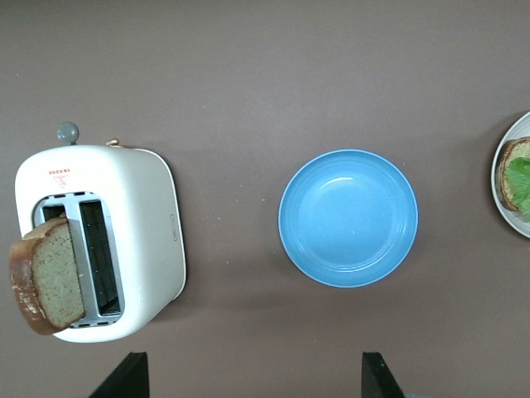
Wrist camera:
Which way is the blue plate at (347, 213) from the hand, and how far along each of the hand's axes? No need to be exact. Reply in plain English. To land the fingertips on the blue plate, translate the gripper 110mm right, 43mm up and 375mm forward.
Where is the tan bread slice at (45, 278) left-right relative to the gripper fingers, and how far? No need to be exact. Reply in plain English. Centering the tool tip on the tan bread slice at (45, 278) calls for a sideways translation of 214mm left.
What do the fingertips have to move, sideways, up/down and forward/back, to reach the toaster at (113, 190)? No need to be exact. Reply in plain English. The end effector reaches the toaster with its fingertips after moving 168mm left, 77mm up and 229mm forward.
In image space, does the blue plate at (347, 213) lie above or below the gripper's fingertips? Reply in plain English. In the photo, the blue plate at (347, 213) is above the gripper's fingertips.
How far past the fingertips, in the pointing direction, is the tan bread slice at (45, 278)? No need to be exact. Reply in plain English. Projected onto the approach axis, the distance from the fingertips to the tan bread slice at (45, 278) comes to 179mm.
